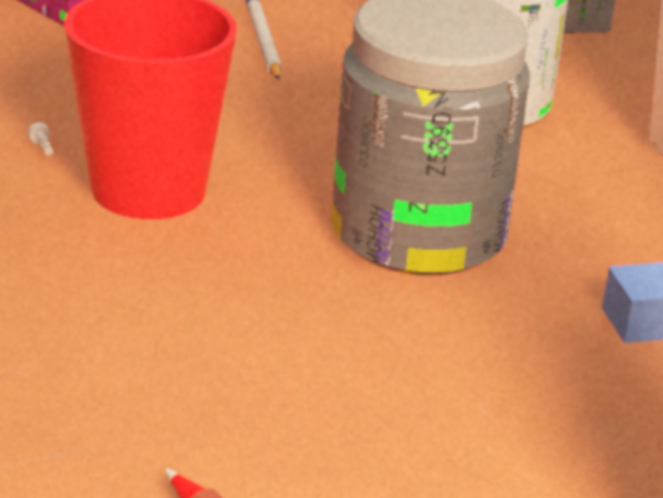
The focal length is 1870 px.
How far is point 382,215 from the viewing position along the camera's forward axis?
31.34 inches

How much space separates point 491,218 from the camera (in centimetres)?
80.4

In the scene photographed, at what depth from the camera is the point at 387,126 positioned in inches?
30.49

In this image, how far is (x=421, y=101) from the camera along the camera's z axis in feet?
2.509

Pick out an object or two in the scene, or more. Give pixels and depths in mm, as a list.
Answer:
- jar (429,129): 769 mm

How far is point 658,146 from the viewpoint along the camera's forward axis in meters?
0.920

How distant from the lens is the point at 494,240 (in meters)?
0.814

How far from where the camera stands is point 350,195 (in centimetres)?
80.5

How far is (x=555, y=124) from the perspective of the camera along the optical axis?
3.094ft
